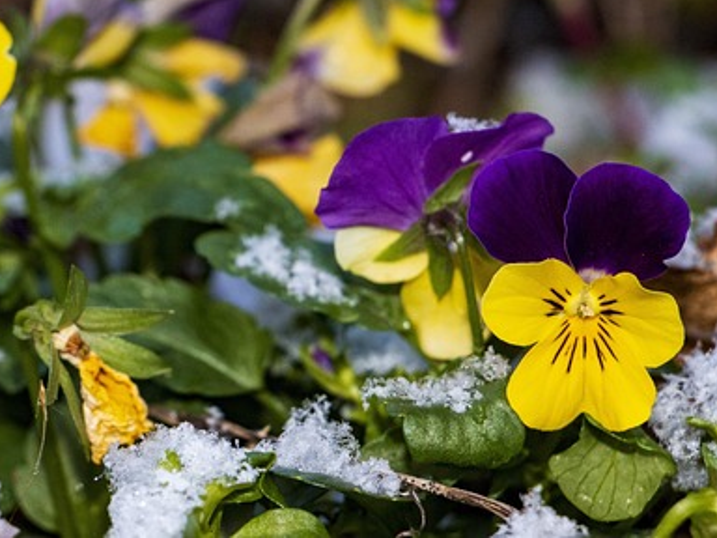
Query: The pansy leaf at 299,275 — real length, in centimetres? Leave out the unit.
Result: 3
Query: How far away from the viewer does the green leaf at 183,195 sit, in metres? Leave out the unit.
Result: 0.32
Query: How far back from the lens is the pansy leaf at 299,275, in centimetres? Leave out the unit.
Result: 30
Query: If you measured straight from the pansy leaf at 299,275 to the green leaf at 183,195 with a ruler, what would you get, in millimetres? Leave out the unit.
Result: 27
